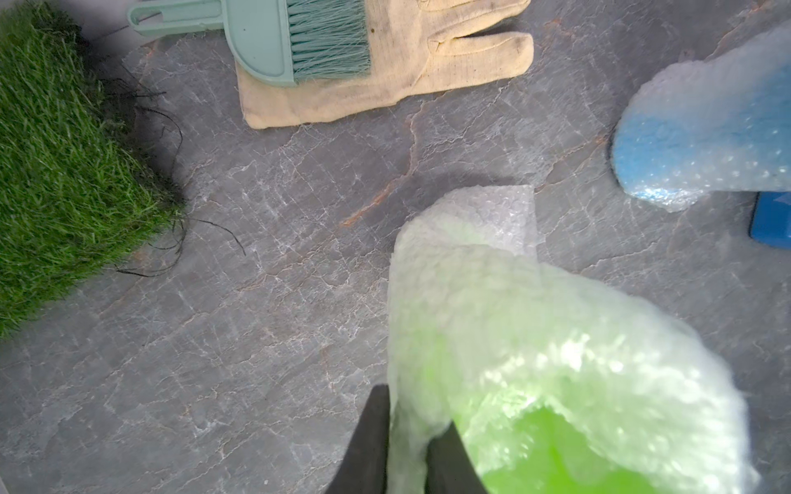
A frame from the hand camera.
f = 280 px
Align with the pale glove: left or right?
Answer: Right.
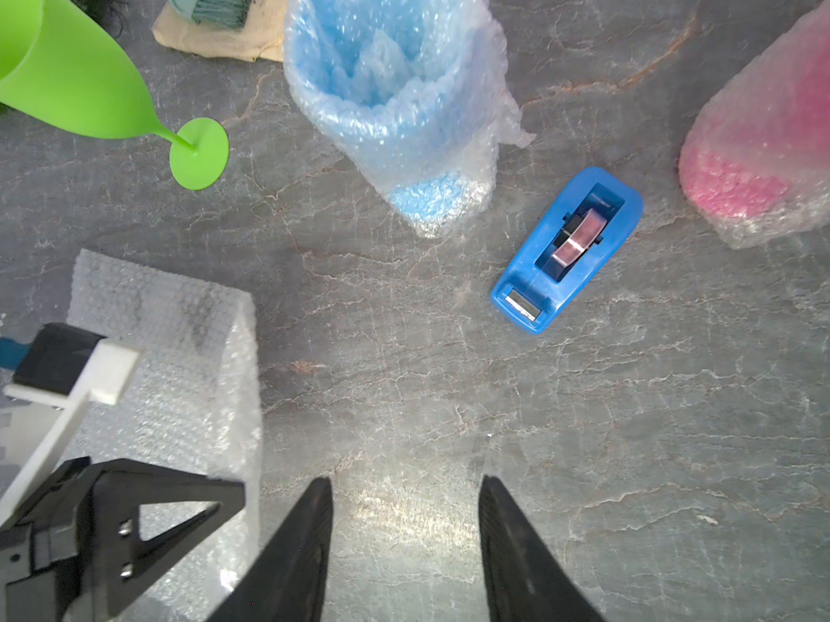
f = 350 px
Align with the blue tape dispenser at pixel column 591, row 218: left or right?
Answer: Right.
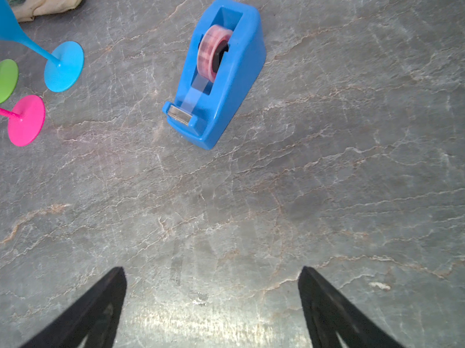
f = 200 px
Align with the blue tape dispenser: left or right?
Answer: Right.
